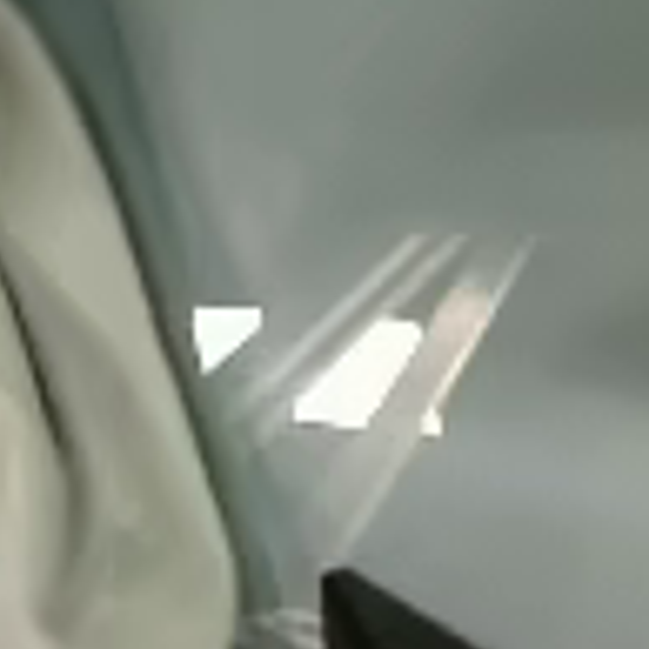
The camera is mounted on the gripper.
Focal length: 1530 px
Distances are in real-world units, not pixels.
Operator: Between the spot at pixel <3, 291> and the spot at pixel <177, 618>, how far is it? Tell me briefly.
Robot: roughly 0.06 m
Operator: Between the spot at pixel <605, 36> and the spot at pixel <398, 344>, how far is it? Tell me briefly.
Robot: roughly 0.05 m
Operator: Between the spot at pixel <525, 565> and the spot at pixel <638, 404>, how far is it? Tell me briefly.
Robot: roughly 0.03 m
Operator: Which object lies further away from the lens, the spot at pixel <605, 36> or the spot at pixel <204, 531>? Answer in a sentence.
Robot: The spot at pixel <204, 531> is more distant.
